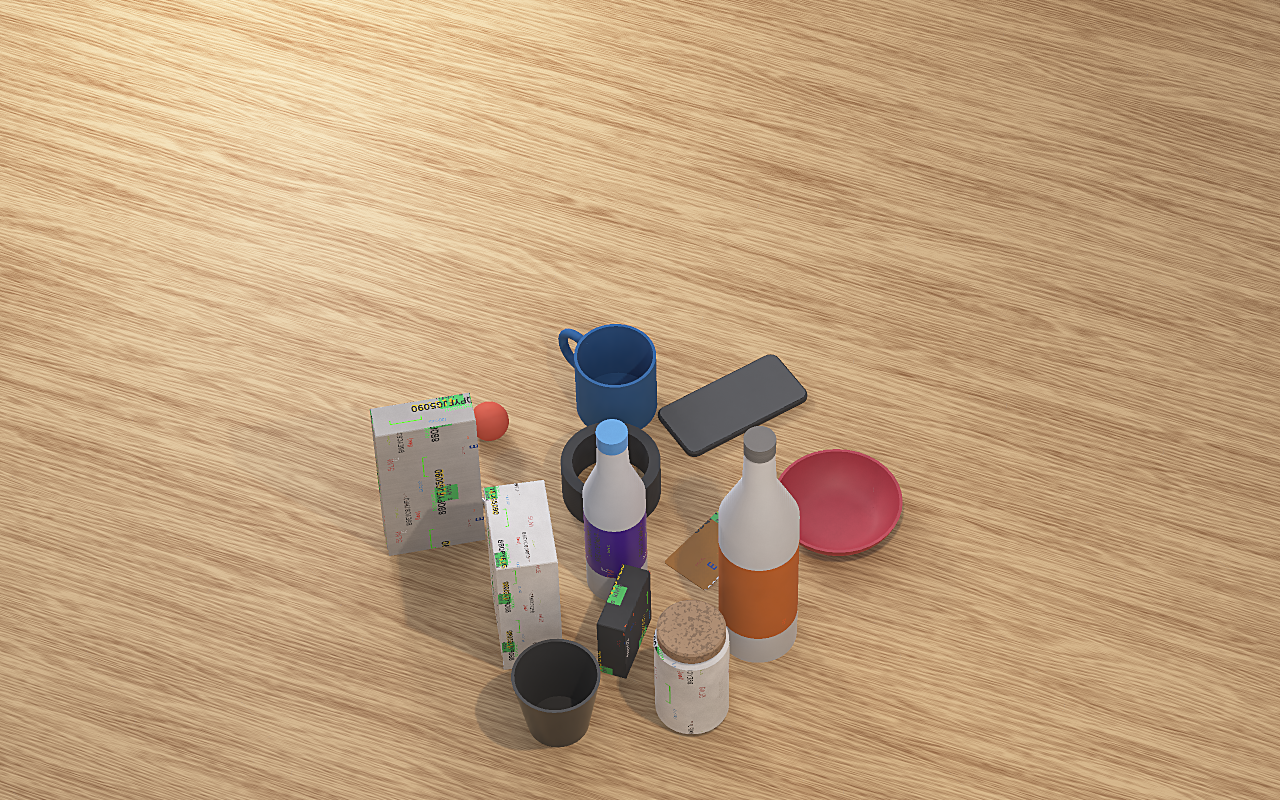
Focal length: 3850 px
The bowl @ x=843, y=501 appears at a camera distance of 3.82 meters.
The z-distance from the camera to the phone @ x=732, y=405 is 3.89 meters.
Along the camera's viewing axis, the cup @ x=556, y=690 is 3.67 meters out.
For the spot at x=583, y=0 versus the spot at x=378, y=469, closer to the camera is the spot at x=378, y=469.
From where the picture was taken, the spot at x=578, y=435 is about 3.82 meters away.
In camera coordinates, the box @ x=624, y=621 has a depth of 3.64 meters.
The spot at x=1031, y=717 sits 3.66 meters from the camera.
